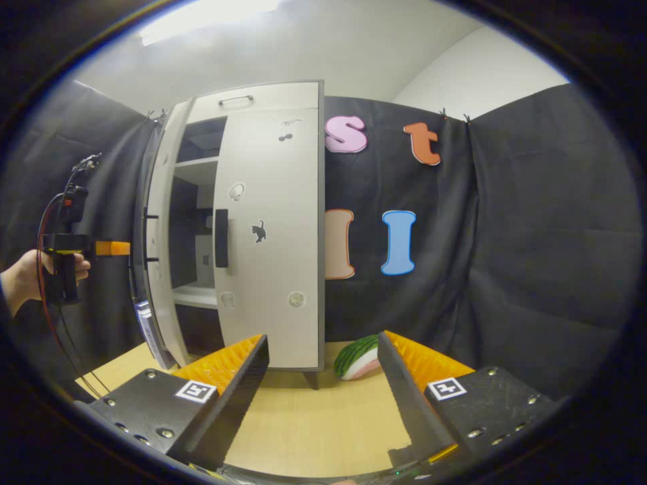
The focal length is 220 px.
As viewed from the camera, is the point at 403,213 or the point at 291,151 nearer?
the point at 291,151

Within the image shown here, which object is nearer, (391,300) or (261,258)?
(261,258)

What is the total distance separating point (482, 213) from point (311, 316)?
3.338ft

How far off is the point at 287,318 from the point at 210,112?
745 millimetres

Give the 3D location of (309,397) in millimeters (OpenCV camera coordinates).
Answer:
(-47, 584, 545)

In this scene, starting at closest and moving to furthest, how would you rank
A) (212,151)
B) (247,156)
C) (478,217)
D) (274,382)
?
(247,156)
(274,382)
(212,151)
(478,217)

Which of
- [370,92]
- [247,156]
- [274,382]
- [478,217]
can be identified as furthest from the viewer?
[370,92]

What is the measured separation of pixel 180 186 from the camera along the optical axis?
2.104 feet

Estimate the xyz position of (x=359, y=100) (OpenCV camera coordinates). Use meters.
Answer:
(0.190, -0.846, 0.892)

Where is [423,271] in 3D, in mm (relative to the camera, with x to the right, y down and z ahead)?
(482, 154, 953)

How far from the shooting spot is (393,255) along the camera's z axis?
36.96 inches

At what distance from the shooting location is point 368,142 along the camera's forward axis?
2.941ft

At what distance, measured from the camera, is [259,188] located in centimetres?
49.7

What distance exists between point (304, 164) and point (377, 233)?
0.534m

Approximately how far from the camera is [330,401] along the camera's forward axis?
0.521 m

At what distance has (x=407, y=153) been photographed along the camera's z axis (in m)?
0.911

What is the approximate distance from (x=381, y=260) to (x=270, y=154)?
0.683m

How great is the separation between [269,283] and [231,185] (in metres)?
0.292

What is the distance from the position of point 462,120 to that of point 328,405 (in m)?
1.738

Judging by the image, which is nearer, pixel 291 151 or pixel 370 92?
pixel 291 151

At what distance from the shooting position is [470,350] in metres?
0.823

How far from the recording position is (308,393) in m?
0.567

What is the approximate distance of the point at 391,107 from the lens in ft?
2.960
